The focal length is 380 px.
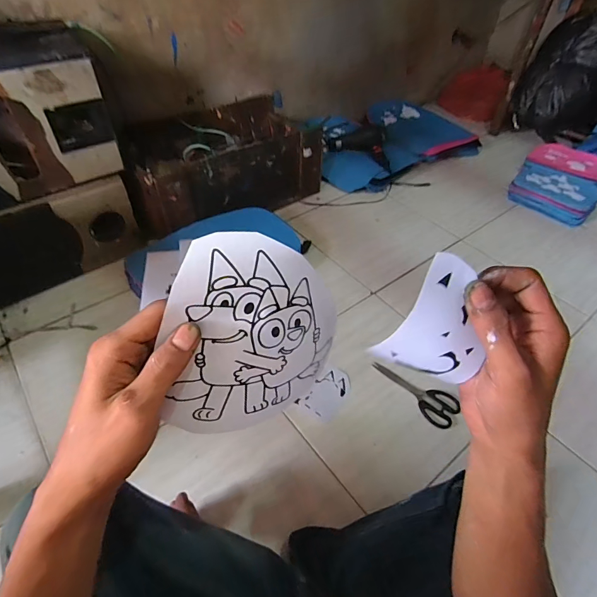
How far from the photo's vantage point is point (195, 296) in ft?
0.818

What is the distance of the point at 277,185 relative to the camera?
120.1 centimetres

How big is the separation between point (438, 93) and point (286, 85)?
0.885 m

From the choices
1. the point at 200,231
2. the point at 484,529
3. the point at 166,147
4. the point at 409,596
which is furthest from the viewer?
the point at 166,147

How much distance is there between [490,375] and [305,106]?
1.515 metres

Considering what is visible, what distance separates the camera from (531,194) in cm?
128.7

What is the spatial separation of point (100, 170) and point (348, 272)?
26.24 inches

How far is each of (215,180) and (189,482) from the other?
30.10 inches

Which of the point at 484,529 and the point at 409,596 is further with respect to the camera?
the point at 409,596

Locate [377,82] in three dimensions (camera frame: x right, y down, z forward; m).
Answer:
(0.342, -0.941, 1.661)

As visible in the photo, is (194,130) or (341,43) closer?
(194,130)

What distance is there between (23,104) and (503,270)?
902 mm

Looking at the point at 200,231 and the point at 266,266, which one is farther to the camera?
the point at 200,231

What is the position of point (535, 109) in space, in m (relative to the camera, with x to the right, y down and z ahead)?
(0.975, -0.777, 1.568)

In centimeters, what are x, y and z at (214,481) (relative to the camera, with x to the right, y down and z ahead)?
(-15.2, 33.1, 68.9)

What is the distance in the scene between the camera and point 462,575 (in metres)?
0.351

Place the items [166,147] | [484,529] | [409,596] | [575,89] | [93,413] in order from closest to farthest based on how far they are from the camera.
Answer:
[93,413], [484,529], [409,596], [166,147], [575,89]

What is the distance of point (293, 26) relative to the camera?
1.307 meters

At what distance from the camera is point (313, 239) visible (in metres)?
1.180

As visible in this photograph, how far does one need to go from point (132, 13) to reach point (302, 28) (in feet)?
2.003

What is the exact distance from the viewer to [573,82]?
4.755 ft

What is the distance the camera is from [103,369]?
232 mm

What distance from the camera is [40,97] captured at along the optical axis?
0.750 metres
